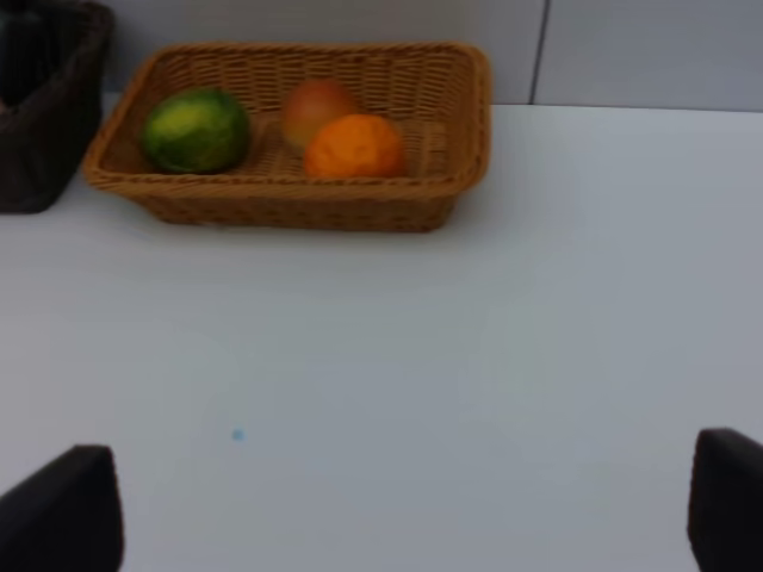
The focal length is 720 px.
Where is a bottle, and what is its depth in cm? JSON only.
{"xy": [28, 38], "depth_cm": 63.1}
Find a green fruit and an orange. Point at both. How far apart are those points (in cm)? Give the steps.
Green fruit: pixel (197, 130), depth: about 54.0 cm
Orange: pixel (359, 145), depth: about 50.5 cm
Gap across the image: about 12.3 cm
Depth gap = 54.0 - 50.5 = 3.5 cm
Distance = sqrt(gap across the image^2 + depth gap^2) = sqrt(12.3^2 + 3.5^2) = 12.8 cm
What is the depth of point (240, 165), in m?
0.579
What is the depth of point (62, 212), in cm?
58.9
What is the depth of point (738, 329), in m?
0.471
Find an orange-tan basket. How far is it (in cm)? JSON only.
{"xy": [430, 86], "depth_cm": 61.4}
